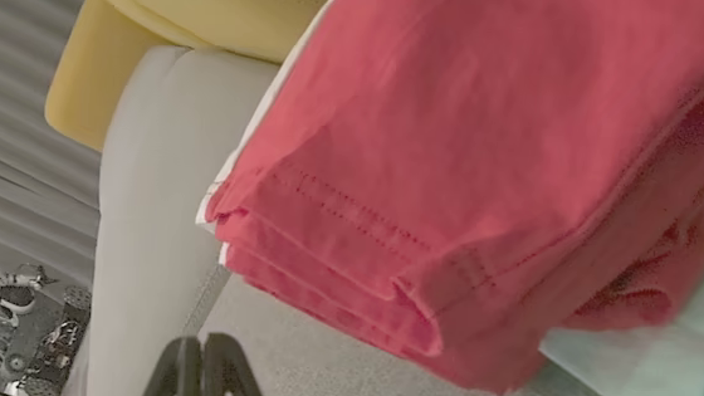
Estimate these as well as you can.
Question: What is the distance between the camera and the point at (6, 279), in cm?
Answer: 319.7 cm

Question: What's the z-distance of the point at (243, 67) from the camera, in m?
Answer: 0.926 m

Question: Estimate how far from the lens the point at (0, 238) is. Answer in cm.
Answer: 349.1 cm

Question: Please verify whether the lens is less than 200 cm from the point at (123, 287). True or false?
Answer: true

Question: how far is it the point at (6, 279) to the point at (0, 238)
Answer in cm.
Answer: 41.9 cm

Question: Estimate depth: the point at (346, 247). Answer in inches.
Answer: 6.6 in

